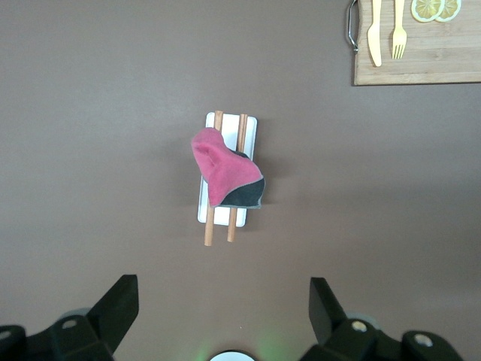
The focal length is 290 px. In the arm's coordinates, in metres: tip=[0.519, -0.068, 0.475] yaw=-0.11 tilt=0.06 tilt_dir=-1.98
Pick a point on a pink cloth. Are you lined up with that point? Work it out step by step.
Pink cloth: pixel (226, 171)
Where the gripper would land: (240, 189)
Gap right in the image ≈ -0.021 m
Gap up in the image ≈ 0.036 m
Image right, in the arm's axes = (cos(yaw), sin(yaw)) = (cos(-0.11), sin(-0.11)) = (0.994, -0.110)
Image up, in the arm's axes = (-sin(yaw), cos(yaw)) = (0.110, 0.994)
Move = gap right · image right + gap up · image up = -0.021 · (0.994, -0.110) + 0.036 · (0.110, 0.994) = (-0.017, 0.038) m
New position = tip + move = (0.519, -0.068) + (-0.017, 0.038) = (0.502, -0.030) m
Distance to move = √((-0.017)² + 0.038²) = 0.042 m
Lined up (within 0.02 m)? 0.042 ≥ 0.02, so no
